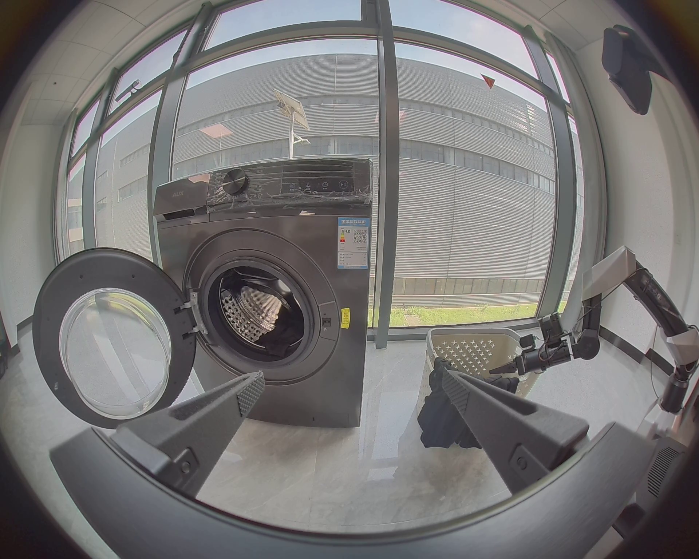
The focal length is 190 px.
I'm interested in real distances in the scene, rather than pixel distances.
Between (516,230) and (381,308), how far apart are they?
1069 millimetres

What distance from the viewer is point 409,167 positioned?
2.919 ft

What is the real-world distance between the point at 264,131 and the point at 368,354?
141.2 cm

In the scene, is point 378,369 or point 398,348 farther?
point 398,348

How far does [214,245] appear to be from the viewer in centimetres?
40.0

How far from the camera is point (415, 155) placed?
0.864 m

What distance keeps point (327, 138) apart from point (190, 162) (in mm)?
903

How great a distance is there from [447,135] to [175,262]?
1339 mm

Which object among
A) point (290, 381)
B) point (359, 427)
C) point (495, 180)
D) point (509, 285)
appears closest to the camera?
point (290, 381)

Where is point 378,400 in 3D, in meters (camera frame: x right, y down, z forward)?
(0.127, 0.519, 0.725)

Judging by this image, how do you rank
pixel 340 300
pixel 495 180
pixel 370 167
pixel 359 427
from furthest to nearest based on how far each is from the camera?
1. pixel 495 180
2. pixel 359 427
3. pixel 340 300
4. pixel 370 167

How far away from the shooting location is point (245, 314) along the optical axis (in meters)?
0.539

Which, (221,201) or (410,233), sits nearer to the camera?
(221,201)

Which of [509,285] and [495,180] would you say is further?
[509,285]

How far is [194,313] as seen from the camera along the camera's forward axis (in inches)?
17.79

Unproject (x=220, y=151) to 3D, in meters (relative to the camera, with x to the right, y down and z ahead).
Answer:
(-0.772, -0.772, 0.865)

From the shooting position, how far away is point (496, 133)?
79.8 cm

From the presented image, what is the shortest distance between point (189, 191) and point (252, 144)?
2.533 ft

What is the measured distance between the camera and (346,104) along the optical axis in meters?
0.811

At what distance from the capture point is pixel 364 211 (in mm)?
381

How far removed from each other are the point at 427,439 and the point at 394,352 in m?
0.652

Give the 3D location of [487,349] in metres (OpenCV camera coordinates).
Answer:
(0.551, 0.280, 0.626)

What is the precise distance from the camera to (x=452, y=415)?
1.240 ft
